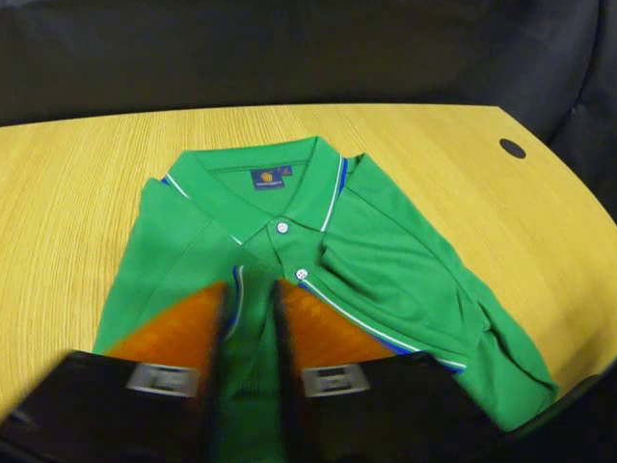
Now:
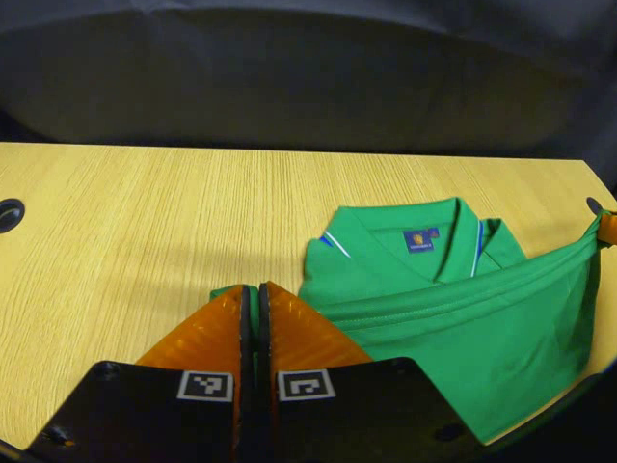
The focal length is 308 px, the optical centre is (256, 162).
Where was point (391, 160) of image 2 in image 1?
[253, 111]
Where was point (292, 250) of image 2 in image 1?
[133, 194]
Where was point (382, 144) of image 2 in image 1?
[243, 98]
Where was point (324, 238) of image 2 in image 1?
[164, 181]
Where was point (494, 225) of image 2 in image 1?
[358, 160]
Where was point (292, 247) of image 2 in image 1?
[136, 190]
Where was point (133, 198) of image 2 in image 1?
[16, 166]
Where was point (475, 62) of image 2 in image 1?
[325, 6]
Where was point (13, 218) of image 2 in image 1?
out of view
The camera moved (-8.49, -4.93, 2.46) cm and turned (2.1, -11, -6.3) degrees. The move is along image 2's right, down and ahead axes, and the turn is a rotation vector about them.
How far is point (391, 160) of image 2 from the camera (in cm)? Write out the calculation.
In image 1: (253, 111)
Lens distortion: too large to triangulate
Depth ≈ 33.6 cm
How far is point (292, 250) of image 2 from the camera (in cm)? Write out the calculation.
In image 1: (133, 194)
Lens distortion: too large to triangulate
Depth ≈ 23.5 cm
